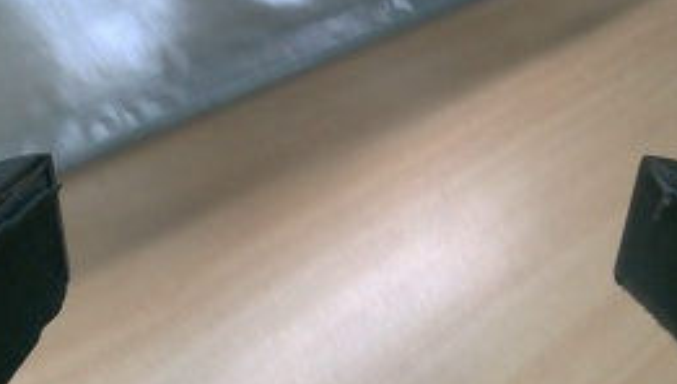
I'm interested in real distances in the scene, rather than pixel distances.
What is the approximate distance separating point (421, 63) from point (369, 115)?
51 millimetres

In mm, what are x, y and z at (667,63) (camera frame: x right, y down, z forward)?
(179, -70, 315)

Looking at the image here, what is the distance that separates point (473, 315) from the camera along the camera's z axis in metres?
0.21

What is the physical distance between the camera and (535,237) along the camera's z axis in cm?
23.8

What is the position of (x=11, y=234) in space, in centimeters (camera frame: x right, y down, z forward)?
(-4.2, 0.6, 7.1)

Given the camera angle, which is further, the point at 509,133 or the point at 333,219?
the point at 509,133

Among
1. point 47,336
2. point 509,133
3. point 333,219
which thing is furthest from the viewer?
point 509,133

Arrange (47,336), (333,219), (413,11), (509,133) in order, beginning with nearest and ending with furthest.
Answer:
(47,336) < (333,219) < (509,133) < (413,11)

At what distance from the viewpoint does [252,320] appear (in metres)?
0.21

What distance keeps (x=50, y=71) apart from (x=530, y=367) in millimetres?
258

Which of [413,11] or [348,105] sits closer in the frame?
[348,105]

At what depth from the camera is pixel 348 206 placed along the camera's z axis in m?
0.24

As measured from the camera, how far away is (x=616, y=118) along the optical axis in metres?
0.29

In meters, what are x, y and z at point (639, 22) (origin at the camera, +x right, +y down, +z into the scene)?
(0.176, -0.100, 0.337)

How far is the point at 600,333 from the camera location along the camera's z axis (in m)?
0.21

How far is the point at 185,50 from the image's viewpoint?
0.29 m

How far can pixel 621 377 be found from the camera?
205mm

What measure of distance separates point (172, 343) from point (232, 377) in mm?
25

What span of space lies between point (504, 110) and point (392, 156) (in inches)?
2.64

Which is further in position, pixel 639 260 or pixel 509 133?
pixel 509 133

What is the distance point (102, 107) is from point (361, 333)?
0.535 feet

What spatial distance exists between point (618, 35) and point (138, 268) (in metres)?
0.29

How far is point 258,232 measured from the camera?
23.0 cm
